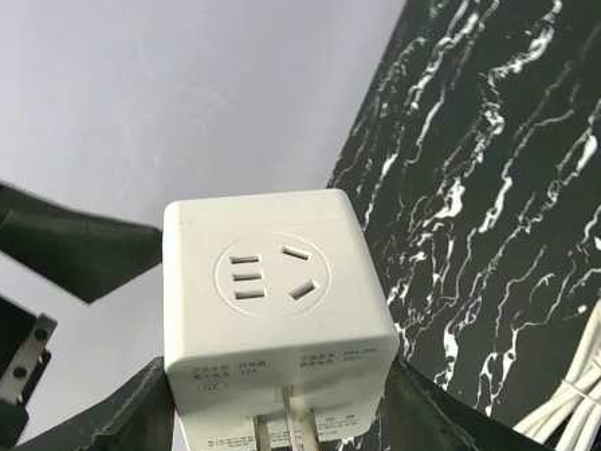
> I'm curious how wide the white cube is.
The white cube measures 56 mm across.
> Tell me how far into the scene the white cube sits, measured from the camera.
From where the picture was taken, the white cube is about 134 mm away.
